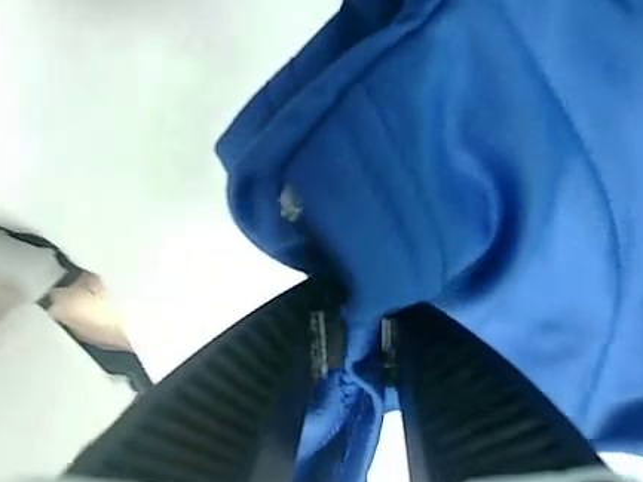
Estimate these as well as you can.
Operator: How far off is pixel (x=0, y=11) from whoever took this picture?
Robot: Somewhere near 17.4cm.
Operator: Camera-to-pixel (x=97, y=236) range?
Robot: Maybe 20.8cm.
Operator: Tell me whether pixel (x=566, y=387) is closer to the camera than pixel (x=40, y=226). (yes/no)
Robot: yes
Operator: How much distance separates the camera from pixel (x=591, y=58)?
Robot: Around 12.6cm.
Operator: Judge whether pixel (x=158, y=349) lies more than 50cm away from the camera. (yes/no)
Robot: no
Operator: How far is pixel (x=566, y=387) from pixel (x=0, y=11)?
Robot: About 17.0cm, straight-line.
